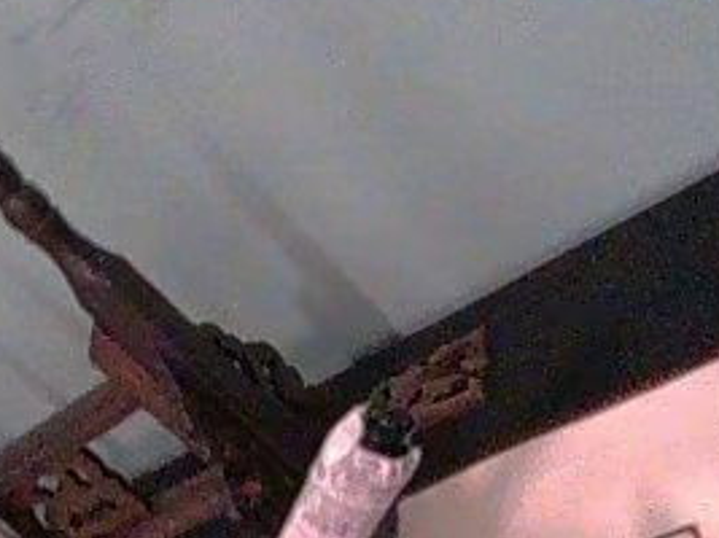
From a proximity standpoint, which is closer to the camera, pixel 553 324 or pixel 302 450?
pixel 302 450

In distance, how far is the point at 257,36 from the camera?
36.8cm

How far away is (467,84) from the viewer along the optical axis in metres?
0.377

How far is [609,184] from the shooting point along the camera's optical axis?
39.7cm

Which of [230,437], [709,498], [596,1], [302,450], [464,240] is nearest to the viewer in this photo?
[709,498]

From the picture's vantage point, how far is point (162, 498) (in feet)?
1.111

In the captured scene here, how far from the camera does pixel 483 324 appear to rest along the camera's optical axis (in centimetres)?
41.0

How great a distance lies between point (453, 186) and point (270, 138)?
0.070m

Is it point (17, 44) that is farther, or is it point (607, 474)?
point (17, 44)

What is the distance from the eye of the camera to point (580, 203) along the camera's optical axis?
402 mm

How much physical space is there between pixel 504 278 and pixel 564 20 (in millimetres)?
107

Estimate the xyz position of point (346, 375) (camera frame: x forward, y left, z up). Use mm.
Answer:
(449, 6, -45)

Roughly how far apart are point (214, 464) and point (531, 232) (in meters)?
0.173

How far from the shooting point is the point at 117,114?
0.389 meters

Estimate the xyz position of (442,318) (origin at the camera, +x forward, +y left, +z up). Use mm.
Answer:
(431, -32, -21)

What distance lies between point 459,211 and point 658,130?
7.4cm

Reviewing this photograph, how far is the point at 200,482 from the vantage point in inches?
12.94

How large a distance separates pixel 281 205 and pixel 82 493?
0.137 metres

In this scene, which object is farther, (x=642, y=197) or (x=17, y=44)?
(x=642, y=197)

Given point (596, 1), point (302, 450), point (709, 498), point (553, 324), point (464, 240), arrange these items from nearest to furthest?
point (709, 498)
point (302, 450)
point (596, 1)
point (553, 324)
point (464, 240)

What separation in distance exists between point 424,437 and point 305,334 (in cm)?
8.9

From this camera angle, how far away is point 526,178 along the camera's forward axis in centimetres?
39.8

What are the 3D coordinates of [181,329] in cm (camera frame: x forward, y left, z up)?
(29.9, 5.1, -1.7)
